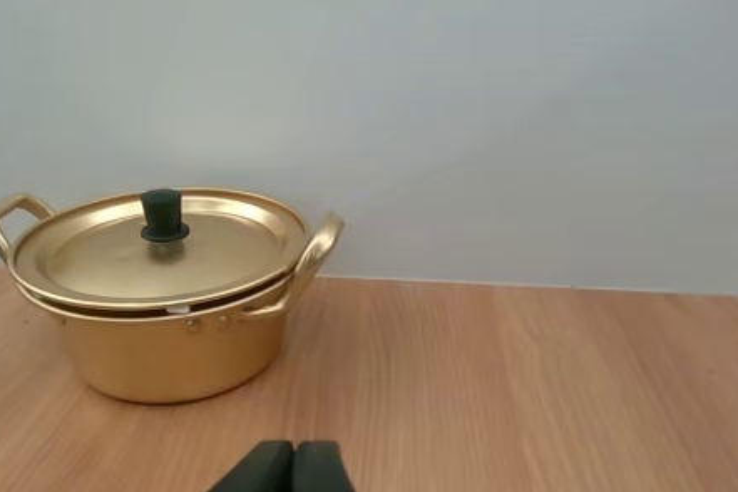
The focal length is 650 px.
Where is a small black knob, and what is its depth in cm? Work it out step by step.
Position in the image: (164, 211)
Opposite edges: (164, 189), (164, 243)
Size in pixels = 243 - 189 = 54 px
Actual size: about 3.0 cm
Distance = focal length * actual size / size in pixels = 650 * 3.0 / 54 = 36.1 cm
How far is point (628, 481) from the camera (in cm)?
31.8
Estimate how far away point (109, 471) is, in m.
0.320
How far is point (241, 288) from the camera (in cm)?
32.7
